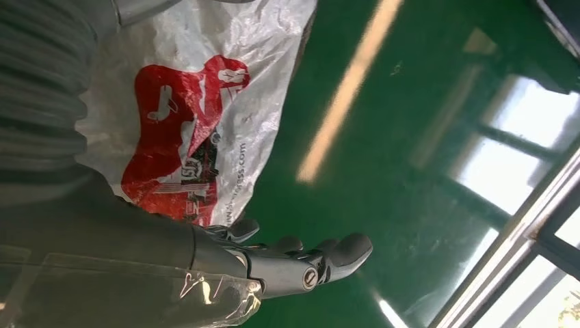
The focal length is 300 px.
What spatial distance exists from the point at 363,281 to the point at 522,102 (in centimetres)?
33.3

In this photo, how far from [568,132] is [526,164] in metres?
0.08

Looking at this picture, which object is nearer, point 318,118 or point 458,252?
point 318,118

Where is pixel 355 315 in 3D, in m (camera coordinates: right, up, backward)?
(0.111, -0.247, -0.491)

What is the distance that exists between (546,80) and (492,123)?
88 mm

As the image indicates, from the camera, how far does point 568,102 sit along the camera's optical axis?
42.4 cm

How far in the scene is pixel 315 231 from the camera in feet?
1.18

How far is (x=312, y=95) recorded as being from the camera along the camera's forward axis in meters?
0.27

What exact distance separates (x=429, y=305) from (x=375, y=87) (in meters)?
0.50

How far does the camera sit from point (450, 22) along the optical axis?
283 mm

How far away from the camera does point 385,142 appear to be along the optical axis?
0.33 metres

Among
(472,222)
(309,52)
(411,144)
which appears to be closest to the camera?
(309,52)

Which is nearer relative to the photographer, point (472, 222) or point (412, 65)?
point (412, 65)

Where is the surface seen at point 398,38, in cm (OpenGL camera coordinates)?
(10.1, 12.0, -27.1)

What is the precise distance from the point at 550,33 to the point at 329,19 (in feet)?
0.96

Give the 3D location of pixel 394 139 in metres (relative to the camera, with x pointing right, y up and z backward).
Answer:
(0.119, 0.032, -0.334)

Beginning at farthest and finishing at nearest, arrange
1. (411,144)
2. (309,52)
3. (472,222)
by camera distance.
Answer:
(472,222) → (411,144) → (309,52)

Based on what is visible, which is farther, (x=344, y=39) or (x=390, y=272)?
(x=390, y=272)

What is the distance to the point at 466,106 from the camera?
35.0 centimetres

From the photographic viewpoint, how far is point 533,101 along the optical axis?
0.39 meters

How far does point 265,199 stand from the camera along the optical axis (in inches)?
12.08

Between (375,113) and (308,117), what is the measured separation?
7.6cm

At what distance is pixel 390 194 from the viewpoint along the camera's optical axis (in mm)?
378
